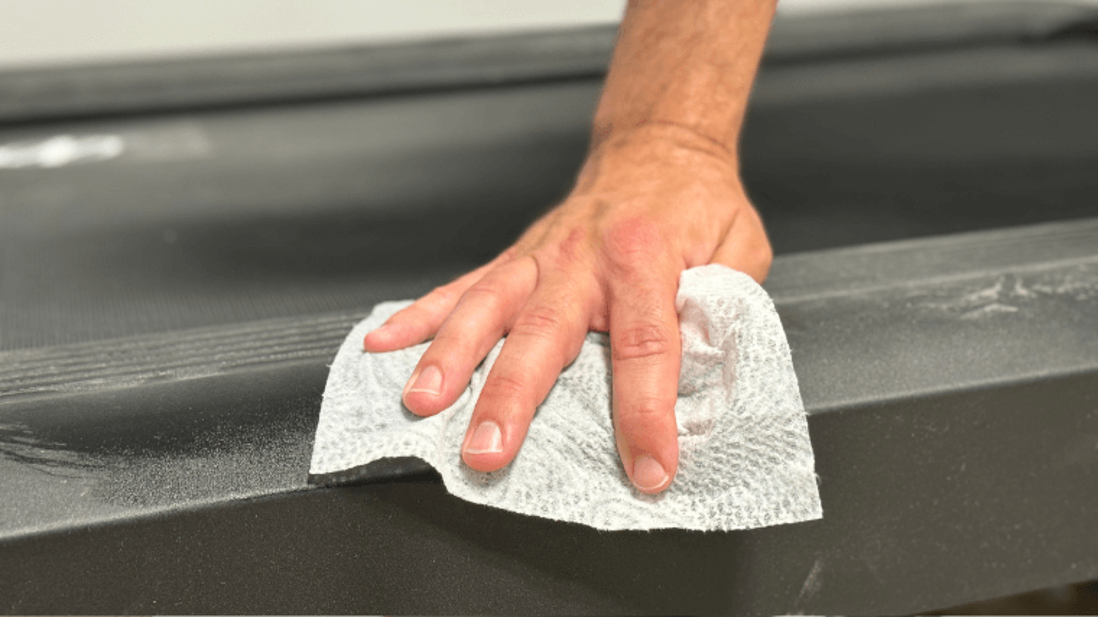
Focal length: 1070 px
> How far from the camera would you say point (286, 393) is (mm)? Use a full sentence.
The estimated depth of point (286, 393) from the camera is 541 millimeters.
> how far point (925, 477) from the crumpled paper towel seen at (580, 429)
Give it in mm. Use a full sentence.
The segment joining point (925, 477) and the crumpled paper towel seen at (580, 429) has a length of 190 millimeters.
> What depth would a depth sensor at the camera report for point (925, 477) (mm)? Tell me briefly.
Point (925, 477) has a depth from the camera of 560 millimeters.
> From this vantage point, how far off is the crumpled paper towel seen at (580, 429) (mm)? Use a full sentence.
The picture puts the crumpled paper towel seen at (580, 429) at a depth of 512 millimeters.
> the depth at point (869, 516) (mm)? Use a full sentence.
Seen from the camera, point (869, 516) lies at a depth of 561 millimeters.
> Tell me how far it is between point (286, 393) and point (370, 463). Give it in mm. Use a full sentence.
The segment joining point (286, 393) and point (370, 463) has a length of 80 millimeters.
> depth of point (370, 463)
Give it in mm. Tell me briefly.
The z-distance from the camera to point (370, 463) is 487 millimeters.
